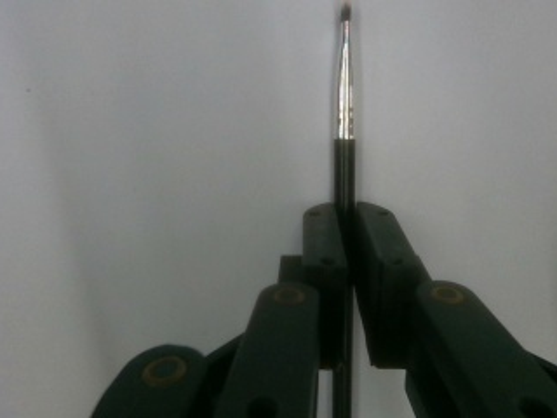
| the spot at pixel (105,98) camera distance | 4.5 in. |
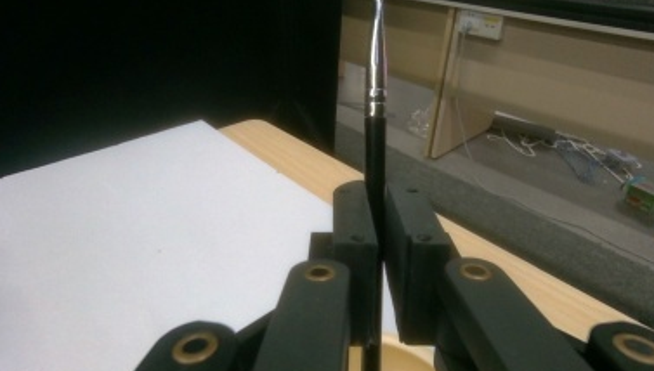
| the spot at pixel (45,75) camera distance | 31.6 in. |
